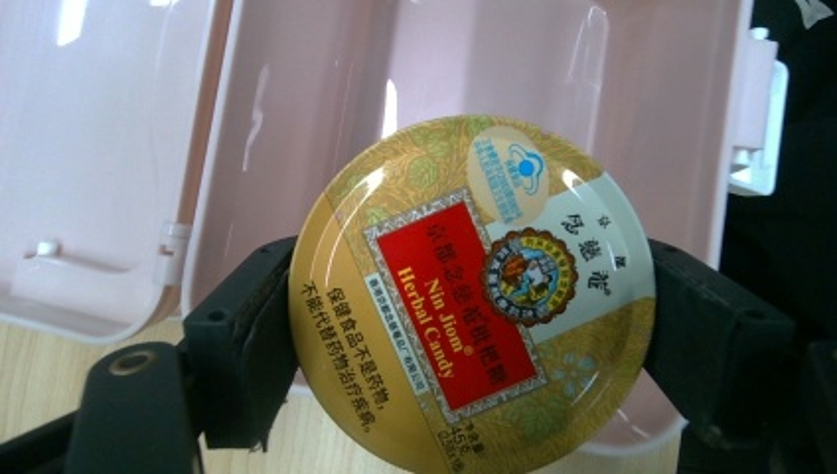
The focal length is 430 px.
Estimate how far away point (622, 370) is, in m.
0.073
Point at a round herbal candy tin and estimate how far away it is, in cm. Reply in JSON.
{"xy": [472, 269], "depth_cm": 7.1}
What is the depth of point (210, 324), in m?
0.062
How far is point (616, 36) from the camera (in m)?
0.249
